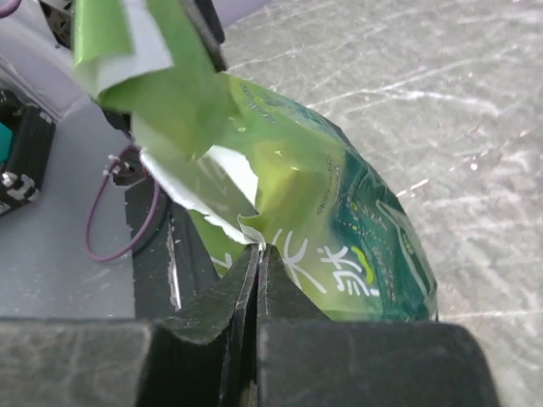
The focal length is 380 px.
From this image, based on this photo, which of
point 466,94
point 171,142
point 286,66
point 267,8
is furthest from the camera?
point 267,8

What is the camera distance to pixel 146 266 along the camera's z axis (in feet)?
1.448

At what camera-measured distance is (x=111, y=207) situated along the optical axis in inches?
20.88

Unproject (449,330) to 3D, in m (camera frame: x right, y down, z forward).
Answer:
(0.016, 0.011, 0.034)

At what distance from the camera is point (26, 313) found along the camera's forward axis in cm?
47.8

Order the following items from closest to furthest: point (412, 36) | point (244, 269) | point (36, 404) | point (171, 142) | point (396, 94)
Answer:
point (36, 404) → point (244, 269) → point (171, 142) → point (396, 94) → point (412, 36)

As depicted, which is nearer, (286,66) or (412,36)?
(412,36)

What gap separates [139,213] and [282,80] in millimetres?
271

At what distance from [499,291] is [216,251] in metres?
0.243

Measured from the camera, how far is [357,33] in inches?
21.22

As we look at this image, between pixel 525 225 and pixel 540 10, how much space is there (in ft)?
0.942

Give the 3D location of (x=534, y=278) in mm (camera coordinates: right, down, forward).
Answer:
(199, 57, 282)

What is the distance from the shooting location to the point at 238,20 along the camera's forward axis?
2.314 ft

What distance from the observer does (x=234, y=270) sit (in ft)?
0.366

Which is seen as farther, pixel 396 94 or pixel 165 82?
pixel 396 94

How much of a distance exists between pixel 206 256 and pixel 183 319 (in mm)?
347

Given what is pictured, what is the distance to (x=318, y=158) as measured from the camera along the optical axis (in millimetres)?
178

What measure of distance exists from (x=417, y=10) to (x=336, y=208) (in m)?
0.461

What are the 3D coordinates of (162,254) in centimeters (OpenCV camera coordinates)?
(-12.7, 5.9, 44.2)

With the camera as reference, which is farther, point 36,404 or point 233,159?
point 233,159

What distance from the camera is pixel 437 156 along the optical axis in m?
0.375

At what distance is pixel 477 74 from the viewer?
0.412 m

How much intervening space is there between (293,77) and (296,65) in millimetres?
29
